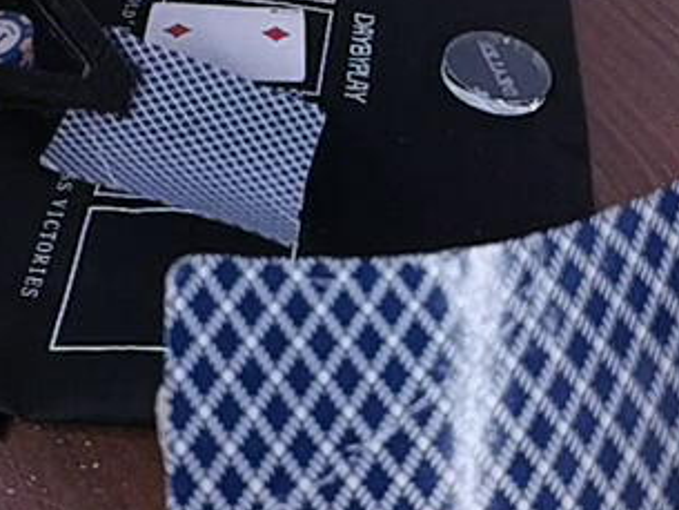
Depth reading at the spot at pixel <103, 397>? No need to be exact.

Approximately 27 cm.

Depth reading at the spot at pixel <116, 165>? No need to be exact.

Approximately 24 cm.

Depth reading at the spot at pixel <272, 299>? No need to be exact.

Approximately 6 cm.

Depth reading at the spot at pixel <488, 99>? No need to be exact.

Approximately 38 cm.

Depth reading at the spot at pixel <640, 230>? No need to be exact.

Approximately 6 cm.

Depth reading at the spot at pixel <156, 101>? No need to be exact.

Approximately 24 cm.

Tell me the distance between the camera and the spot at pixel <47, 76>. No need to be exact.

Roughly 22 cm.

